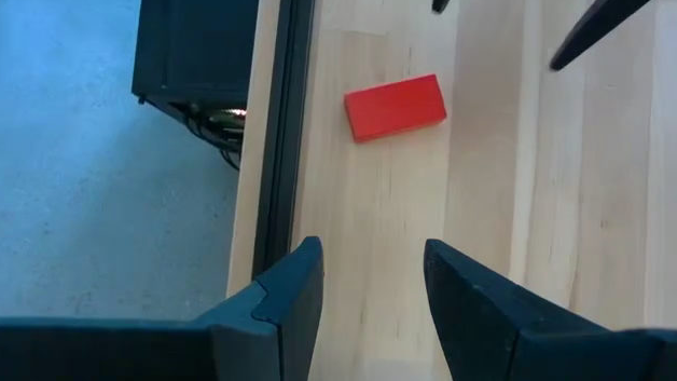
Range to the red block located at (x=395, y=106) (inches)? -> The camera is 8.7 inches from the red block located at (x=395, y=106).
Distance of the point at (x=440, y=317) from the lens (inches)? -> 3.5 inches, roughly.
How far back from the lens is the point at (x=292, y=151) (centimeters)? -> About 22.0 centimeters from the camera.
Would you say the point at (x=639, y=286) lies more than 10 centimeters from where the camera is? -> Yes.
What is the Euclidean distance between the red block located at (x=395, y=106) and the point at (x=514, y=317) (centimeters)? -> 17.8 centimeters or so.
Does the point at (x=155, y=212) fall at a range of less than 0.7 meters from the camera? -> No.
